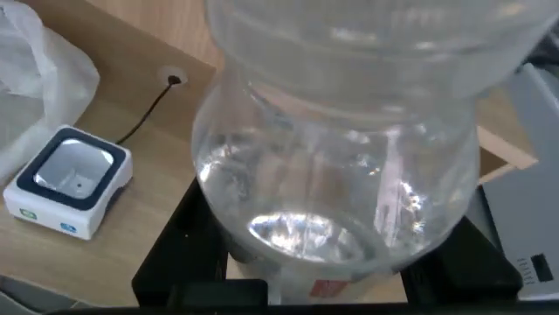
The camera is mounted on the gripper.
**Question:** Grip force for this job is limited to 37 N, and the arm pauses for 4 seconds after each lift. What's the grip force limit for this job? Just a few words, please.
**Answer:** 37 N

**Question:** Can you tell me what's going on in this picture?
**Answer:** A large clear container is held close to the camera between black gripper parts, above a wood-toned surface with a small white and dark blue device, a translucent plastic bag and a black cable on the left.

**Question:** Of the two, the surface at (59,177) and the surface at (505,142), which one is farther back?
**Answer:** The surface at (505,142).

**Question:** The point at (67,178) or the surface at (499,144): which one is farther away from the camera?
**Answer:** The surface at (499,144).

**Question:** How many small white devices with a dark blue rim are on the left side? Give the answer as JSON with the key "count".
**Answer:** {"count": 1}

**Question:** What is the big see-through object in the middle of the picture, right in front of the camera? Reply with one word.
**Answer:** Container

